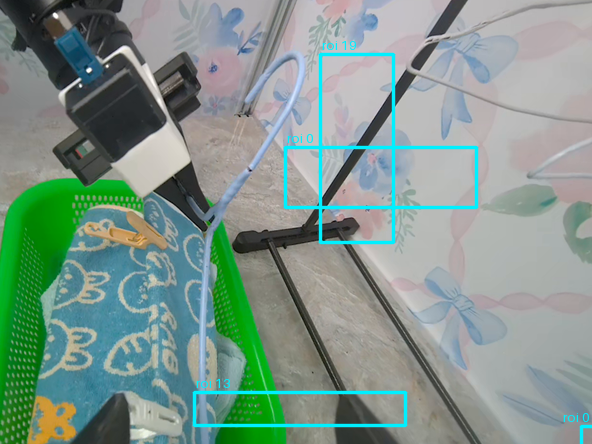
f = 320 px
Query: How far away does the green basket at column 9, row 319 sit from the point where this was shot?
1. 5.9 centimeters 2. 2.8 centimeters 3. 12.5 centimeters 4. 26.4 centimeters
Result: 4.
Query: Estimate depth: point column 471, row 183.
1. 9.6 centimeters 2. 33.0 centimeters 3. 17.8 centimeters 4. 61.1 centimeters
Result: 4.
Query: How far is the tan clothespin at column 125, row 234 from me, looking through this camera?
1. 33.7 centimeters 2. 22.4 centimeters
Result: 1.
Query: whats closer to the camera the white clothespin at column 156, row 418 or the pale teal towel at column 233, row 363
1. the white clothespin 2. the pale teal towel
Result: 1.
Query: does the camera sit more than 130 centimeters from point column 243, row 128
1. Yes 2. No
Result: 2.
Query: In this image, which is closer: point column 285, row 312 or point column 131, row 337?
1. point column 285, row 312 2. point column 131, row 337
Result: 2.
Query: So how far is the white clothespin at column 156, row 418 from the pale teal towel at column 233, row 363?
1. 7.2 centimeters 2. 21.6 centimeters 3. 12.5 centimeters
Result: 3.
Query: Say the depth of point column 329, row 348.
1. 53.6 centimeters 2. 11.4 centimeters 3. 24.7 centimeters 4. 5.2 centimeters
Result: 1.
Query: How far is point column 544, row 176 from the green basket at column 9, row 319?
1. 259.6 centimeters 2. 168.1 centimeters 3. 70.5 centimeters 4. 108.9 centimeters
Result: 3.
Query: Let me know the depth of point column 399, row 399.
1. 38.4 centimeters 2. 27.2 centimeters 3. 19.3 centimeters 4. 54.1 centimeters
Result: 4.
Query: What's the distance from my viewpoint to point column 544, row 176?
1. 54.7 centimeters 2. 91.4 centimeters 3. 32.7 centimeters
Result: 1.
